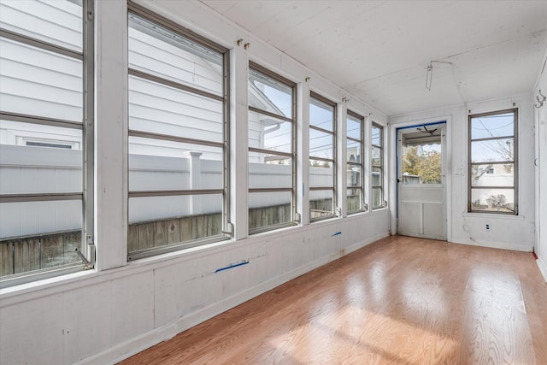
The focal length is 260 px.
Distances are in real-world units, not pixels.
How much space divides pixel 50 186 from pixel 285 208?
2.35 meters

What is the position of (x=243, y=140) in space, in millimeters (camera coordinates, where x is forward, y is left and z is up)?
(2611, 308, 424)

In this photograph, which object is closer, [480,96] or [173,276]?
[173,276]

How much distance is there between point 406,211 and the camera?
588 cm

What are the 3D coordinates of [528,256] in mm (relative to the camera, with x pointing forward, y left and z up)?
(4195, -4154, -1211)

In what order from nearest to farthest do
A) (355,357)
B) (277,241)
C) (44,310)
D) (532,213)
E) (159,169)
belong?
(44,310), (355,357), (159,169), (277,241), (532,213)

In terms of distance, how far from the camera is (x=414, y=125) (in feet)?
18.5

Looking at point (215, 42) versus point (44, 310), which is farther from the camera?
point (215, 42)

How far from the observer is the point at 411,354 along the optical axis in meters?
1.81

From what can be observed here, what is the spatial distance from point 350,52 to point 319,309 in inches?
114

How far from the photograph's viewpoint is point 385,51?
3.08 metres

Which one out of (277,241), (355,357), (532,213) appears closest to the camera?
(355,357)

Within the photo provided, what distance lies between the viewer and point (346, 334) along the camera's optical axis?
6.75ft

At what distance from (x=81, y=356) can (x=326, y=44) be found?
345 cm

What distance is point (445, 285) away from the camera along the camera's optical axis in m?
3.01

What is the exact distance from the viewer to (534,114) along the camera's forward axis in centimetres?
431

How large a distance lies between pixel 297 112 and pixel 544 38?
2.73 m

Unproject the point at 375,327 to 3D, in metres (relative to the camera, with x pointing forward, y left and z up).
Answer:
(2.15, -0.85, -1.21)

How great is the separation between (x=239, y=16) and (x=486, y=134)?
5.08 m

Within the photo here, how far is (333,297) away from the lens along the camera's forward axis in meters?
2.72

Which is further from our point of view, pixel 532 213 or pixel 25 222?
pixel 532 213

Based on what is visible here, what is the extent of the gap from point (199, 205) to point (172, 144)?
0.60 m

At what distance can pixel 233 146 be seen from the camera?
2531 mm
